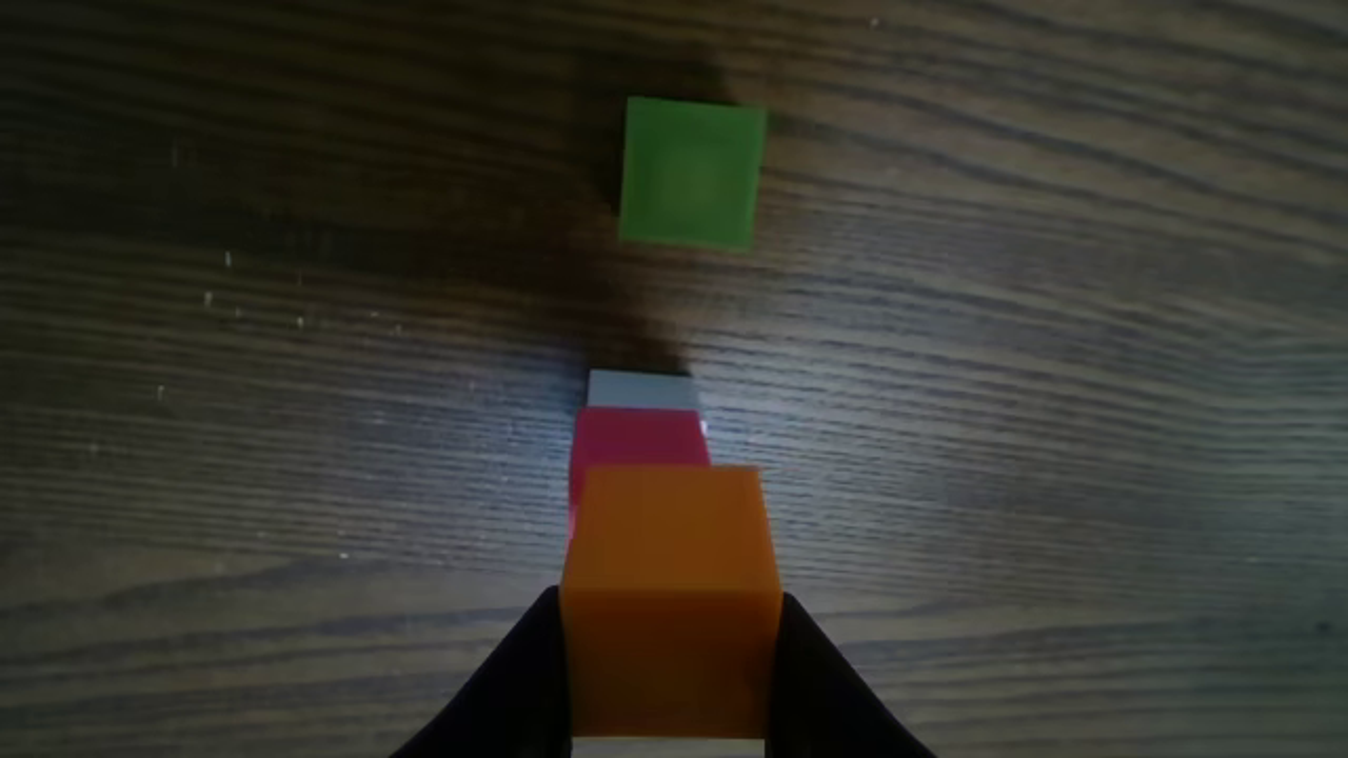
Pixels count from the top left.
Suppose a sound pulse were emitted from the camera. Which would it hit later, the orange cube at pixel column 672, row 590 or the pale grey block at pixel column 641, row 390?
the pale grey block
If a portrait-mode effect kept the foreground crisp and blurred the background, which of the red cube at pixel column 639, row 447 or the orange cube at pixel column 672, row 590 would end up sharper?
the orange cube
